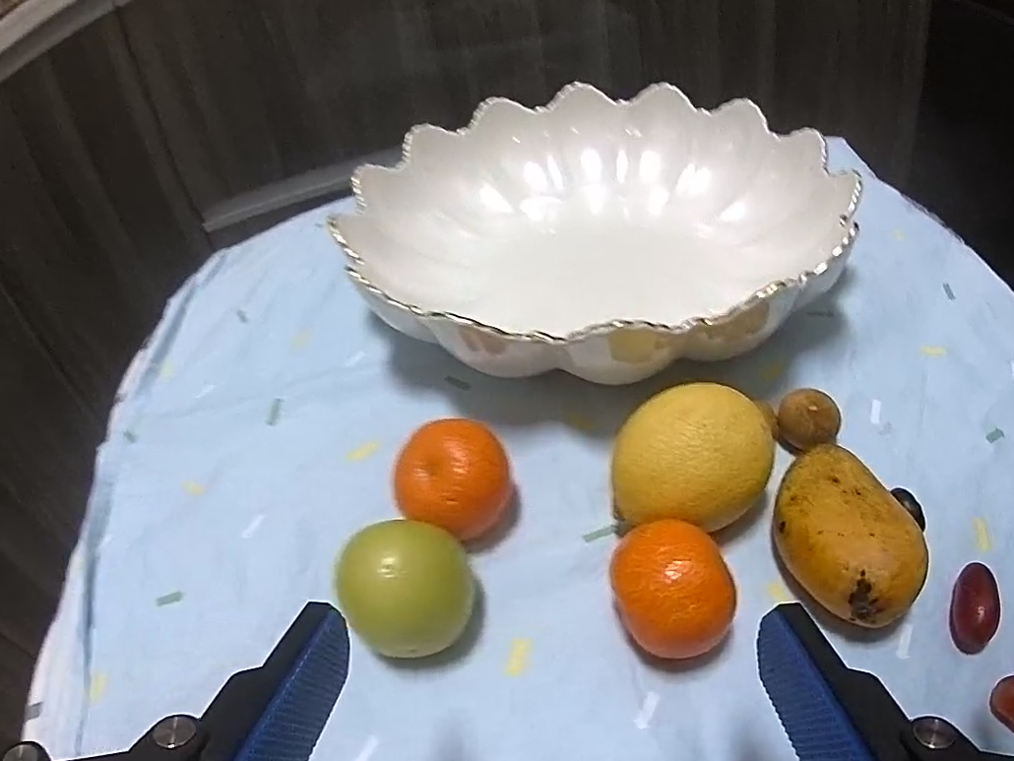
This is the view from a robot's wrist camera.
| closer to viewer the green apple at 402,576 vs the white scalloped bowl at 599,238 | The green apple |
| object width the green apple at 402,576 | 4.5 cm |
